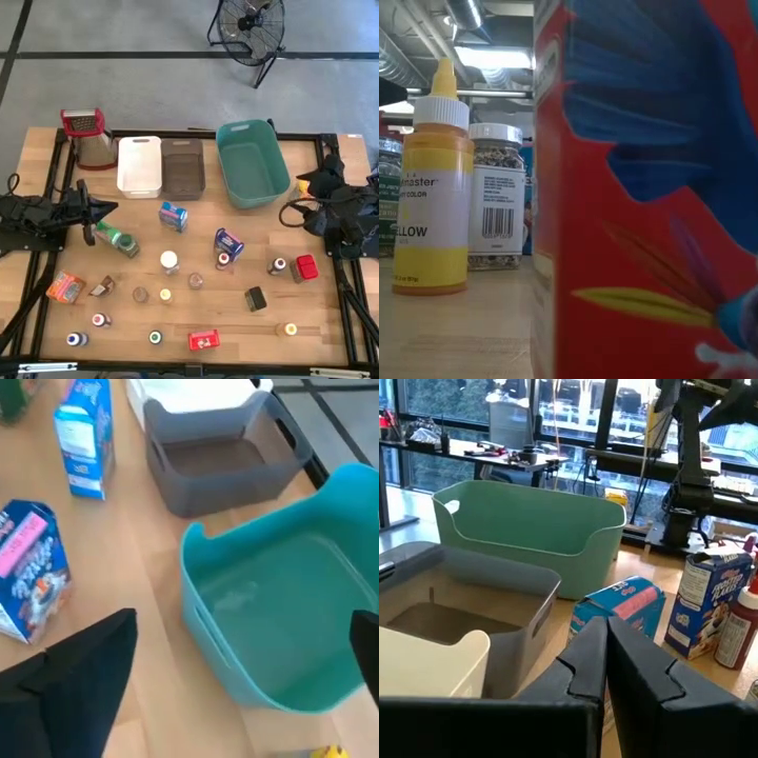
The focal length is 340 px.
Q1. So how far away from us is the teal bin at x=322, y=611 in this picture?
[A] 42.3 centimeters
[B] 20.9 centimeters
A1. A

Q2. Side of the teal bin at x=322, y=611 with respect to the end effector: left or right?
[A] right
[B] left
A2. A

